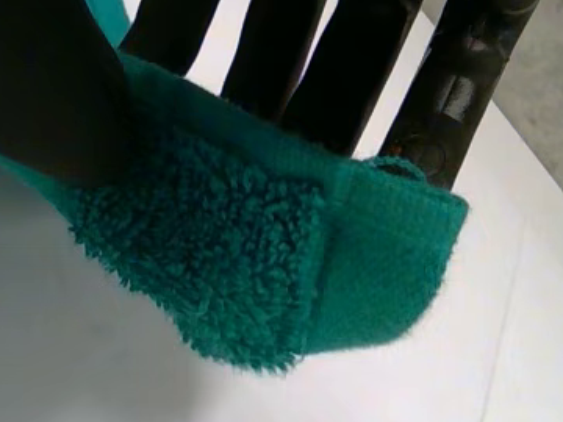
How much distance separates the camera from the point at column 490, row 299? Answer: 40.5 centimeters
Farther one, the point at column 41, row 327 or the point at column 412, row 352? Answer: the point at column 412, row 352
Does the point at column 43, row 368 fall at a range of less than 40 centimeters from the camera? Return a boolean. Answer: true
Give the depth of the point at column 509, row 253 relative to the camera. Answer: 47.1 centimeters
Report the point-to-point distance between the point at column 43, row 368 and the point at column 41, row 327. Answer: 1.2 centimeters
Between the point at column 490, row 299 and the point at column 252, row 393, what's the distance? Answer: 23.2 centimeters
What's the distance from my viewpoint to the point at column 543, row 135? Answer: 67.7 centimeters
